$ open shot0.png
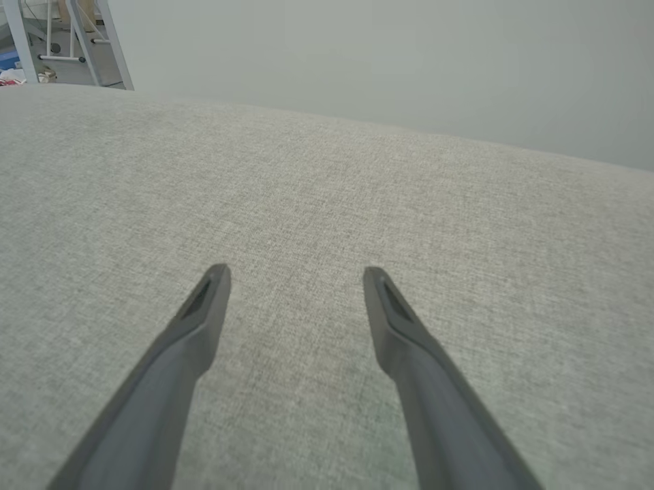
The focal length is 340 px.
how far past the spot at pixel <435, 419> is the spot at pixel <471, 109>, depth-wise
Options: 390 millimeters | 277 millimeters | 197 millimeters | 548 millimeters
390 millimeters
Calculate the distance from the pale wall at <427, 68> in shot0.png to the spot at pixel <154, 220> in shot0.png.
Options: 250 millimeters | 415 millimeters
415 millimeters
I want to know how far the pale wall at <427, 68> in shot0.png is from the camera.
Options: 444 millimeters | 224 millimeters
444 millimeters
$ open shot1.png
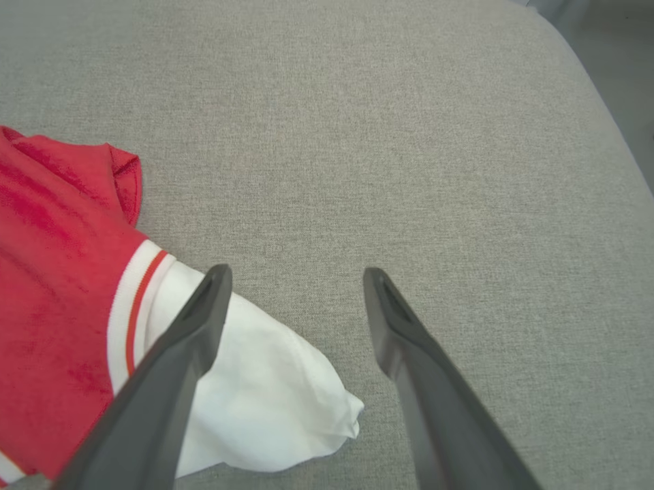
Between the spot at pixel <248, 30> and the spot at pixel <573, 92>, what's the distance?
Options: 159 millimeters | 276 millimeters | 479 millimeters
276 millimeters
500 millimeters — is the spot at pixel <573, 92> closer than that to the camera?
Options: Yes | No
Yes
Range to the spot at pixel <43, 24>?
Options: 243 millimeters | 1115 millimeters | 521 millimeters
243 millimeters
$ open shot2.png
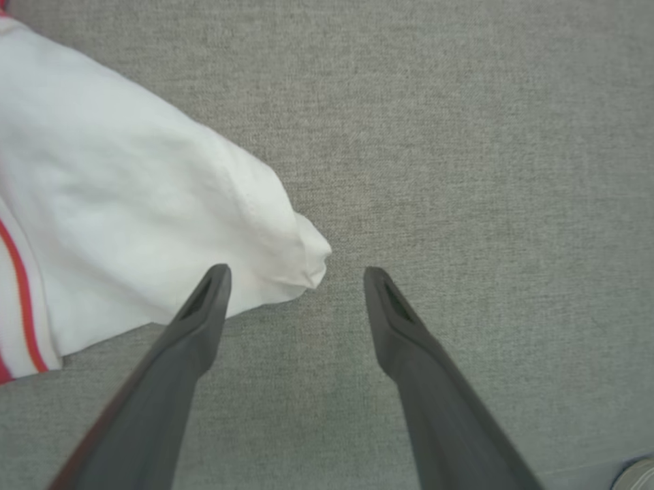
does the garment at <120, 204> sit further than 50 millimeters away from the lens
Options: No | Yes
Yes
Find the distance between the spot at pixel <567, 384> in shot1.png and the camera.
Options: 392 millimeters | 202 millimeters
202 millimeters
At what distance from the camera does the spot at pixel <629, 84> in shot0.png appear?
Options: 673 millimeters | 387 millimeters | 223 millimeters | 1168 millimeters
387 millimeters
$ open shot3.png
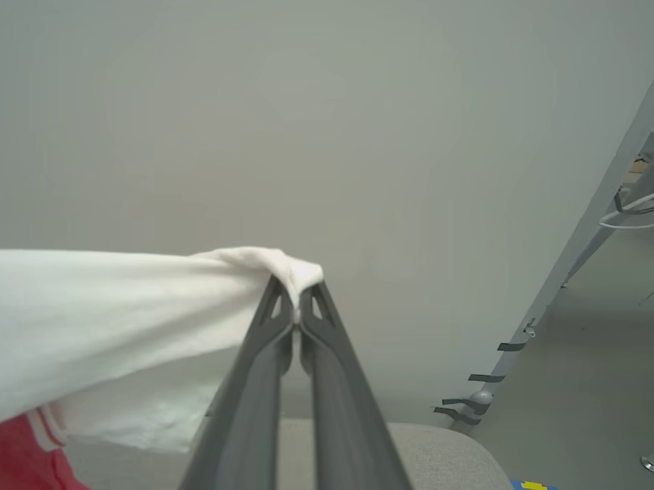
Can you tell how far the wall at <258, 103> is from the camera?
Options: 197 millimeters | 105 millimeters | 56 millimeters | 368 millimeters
368 millimeters
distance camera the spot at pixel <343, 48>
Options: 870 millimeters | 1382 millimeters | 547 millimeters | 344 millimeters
344 millimeters
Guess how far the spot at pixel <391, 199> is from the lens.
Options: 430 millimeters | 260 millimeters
430 millimeters
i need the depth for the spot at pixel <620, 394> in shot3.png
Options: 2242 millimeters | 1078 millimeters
1078 millimeters
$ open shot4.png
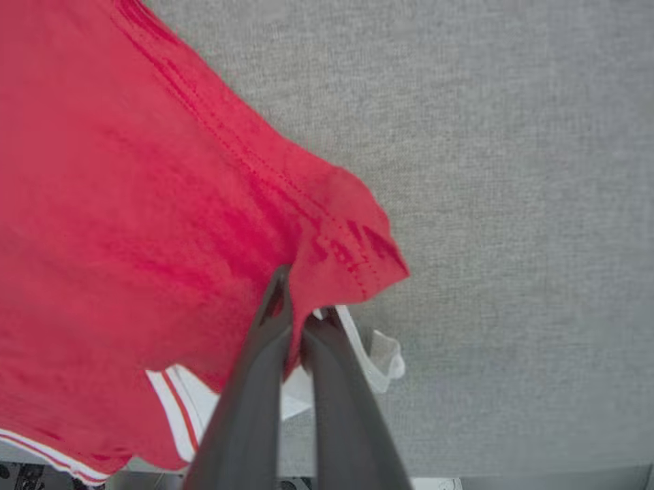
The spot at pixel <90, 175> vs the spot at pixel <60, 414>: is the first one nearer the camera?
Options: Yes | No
Yes
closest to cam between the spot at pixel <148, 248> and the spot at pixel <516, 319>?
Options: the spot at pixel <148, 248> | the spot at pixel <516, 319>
the spot at pixel <148, 248>
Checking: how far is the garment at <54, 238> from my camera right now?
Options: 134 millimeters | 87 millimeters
134 millimeters
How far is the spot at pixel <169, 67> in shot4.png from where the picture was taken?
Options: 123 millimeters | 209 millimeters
123 millimeters
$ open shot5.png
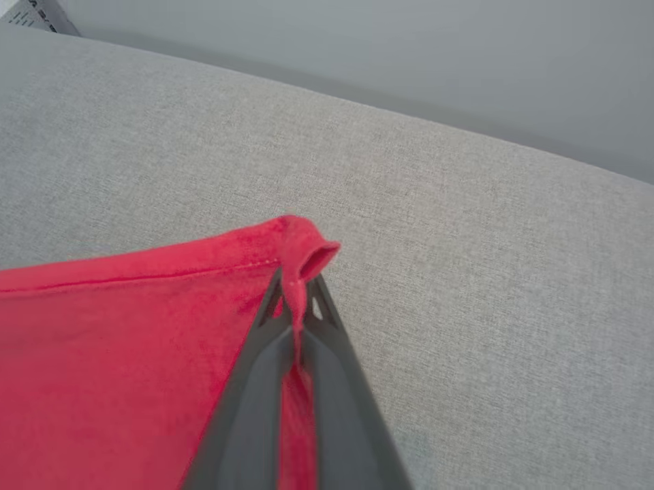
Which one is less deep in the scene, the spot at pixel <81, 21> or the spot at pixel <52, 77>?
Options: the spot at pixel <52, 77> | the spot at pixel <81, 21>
the spot at pixel <52, 77>
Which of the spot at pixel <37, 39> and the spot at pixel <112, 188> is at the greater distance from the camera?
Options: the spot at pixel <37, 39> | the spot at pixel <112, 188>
the spot at pixel <37, 39>
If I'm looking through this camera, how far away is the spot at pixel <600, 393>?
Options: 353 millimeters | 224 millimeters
224 millimeters
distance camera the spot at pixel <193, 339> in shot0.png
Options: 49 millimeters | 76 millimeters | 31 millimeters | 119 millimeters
76 millimeters
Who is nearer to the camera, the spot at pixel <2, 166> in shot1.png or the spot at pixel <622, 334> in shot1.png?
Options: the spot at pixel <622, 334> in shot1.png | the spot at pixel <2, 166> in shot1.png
the spot at pixel <2, 166> in shot1.png
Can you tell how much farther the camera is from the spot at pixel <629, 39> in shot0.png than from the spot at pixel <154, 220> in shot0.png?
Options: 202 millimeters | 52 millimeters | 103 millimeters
202 millimeters
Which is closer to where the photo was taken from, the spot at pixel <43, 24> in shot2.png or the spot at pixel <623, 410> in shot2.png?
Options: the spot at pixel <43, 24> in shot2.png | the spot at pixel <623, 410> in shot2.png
the spot at pixel <43, 24> in shot2.png
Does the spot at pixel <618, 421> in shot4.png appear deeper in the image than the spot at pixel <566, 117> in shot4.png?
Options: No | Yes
Yes
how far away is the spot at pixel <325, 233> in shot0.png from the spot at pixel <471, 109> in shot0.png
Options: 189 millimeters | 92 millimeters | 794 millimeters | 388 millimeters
388 millimeters
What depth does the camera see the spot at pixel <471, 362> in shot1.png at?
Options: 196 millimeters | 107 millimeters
196 millimeters
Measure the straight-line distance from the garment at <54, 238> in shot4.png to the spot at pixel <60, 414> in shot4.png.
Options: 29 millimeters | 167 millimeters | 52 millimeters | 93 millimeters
93 millimeters
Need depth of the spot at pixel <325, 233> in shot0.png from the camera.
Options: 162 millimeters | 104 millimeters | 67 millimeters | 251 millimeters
162 millimeters
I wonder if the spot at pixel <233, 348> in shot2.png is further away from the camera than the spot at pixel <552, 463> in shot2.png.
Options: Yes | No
No
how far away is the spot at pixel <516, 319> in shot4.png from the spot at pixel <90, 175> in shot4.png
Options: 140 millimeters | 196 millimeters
196 millimeters
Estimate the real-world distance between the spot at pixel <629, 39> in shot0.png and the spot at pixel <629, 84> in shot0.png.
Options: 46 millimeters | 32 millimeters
46 millimeters
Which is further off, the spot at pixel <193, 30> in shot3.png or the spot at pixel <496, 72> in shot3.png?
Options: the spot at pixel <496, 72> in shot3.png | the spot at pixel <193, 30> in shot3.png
the spot at pixel <496, 72> in shot3.png
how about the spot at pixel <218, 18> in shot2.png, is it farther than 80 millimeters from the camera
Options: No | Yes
Yes
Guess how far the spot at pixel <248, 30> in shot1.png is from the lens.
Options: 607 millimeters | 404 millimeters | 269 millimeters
269 millimeters
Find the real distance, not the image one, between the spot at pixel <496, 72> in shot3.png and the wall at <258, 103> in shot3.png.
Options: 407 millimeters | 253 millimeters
253 millimeters
